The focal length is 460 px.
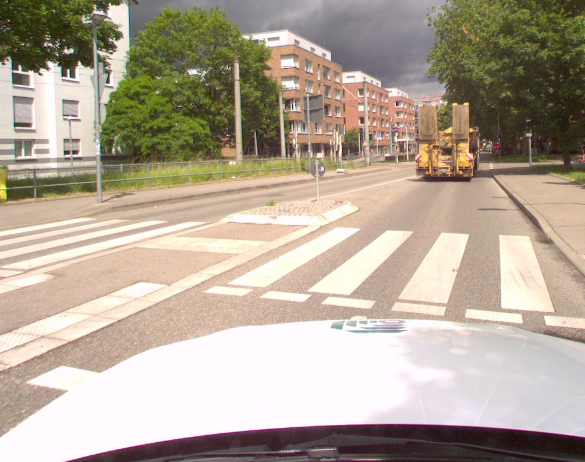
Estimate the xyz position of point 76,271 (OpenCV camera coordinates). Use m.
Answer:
(-2.75, 0.45, 6.72)

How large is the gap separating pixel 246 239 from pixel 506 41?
1685 centimetres

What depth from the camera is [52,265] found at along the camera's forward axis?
7.29 metres

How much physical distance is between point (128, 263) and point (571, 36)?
1882 cm

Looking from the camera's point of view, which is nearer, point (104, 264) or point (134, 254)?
point (104, 264)

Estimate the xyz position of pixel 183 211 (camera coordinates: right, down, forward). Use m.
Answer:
(-2.71, -0.55, 12.58)

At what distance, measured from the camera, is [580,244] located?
21.8 feet

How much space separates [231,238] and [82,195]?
9437 mm

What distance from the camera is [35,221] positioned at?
38.2 feet

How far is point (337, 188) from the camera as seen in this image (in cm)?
1815

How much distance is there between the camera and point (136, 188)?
59.8 feet

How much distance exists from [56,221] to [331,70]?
62.0 metres

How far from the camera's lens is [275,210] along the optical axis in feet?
35.1

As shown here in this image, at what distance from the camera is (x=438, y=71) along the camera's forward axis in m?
50.5

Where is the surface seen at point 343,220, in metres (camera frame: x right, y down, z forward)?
(1.13, -0.22, 9.86)

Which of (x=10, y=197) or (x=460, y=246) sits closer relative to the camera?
(x=460, y=246)

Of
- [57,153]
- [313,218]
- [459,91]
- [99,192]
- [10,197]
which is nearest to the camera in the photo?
[313,218]

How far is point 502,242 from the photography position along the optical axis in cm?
720

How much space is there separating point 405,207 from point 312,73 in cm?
5350

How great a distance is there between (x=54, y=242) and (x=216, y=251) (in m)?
3.42

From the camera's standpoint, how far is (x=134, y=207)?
523 inches

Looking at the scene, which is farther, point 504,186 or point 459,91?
point 459,91

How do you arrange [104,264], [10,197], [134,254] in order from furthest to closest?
1. [10,197]
2. [134,254]
3. [104,264]
